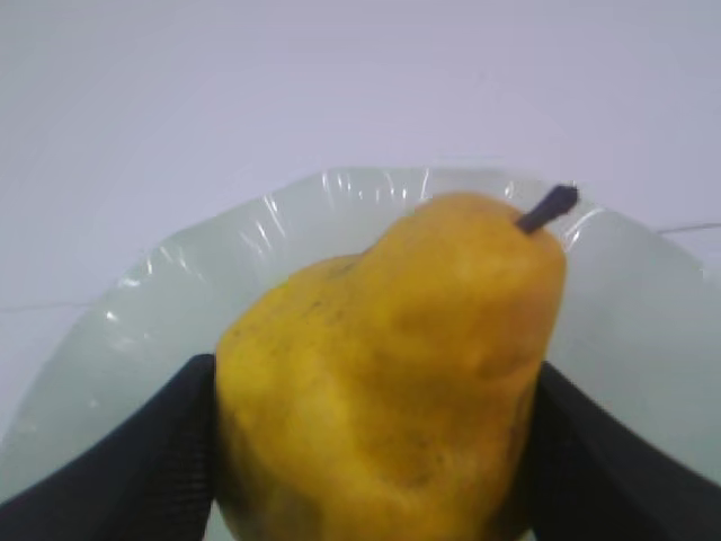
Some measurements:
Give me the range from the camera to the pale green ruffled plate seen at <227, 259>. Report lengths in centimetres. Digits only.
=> 21.3
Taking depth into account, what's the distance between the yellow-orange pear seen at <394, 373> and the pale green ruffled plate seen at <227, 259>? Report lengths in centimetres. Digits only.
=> 13.8
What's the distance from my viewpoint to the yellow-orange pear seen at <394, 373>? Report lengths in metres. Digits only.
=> 0.088
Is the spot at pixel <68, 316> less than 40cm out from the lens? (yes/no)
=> yes
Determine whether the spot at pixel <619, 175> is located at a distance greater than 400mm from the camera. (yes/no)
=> no
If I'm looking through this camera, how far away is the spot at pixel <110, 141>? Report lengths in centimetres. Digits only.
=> 38.9
